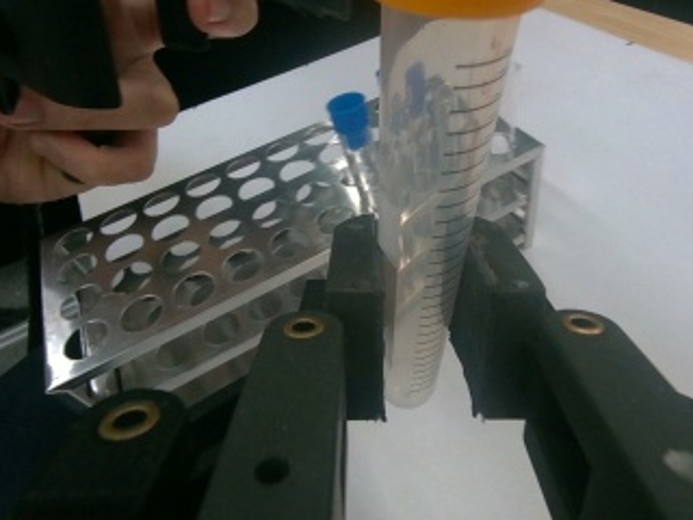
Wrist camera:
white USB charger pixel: not visible
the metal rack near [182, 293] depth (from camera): 0.21 metres
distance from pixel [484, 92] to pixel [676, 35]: 0.54 metres
